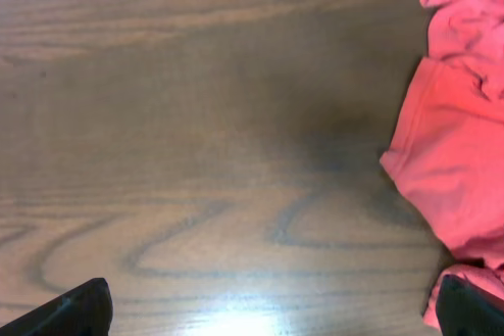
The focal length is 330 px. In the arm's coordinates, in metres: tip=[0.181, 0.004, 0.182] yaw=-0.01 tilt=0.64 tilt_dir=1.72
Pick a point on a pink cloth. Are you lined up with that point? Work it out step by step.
Pink cloth: pixel (491, 161)
Spot straight below the gripper: (298, 268)
Offset right in the image ≈ 0.157 m
Offset up in the image ≈ 0.087 m
Image right, in the arm's axes = (cos(yaw), sin(yaw)) = (cos(-0.01), sin(-0.01)) = (1.000, -0.010)
Image up, in the arm's axes = (-sin(yaw), cos(yaw)) = (0.010, 1.000)
Move = offset right · image right + offset up · image up = 0.157 · (1.000, -0.010) + 0.087 · (0.010, 1.000) = (0.158, 0.085) m
Goal = tip + move = (0.181, 0.004) + (0.158, 0.085) = (0.339, 0.089) m
Distance to move = √(0.158² + 0.085²) = 0.179 m
Lined up (within 0.02 m)? 0.179 ≥ 0.02, so no
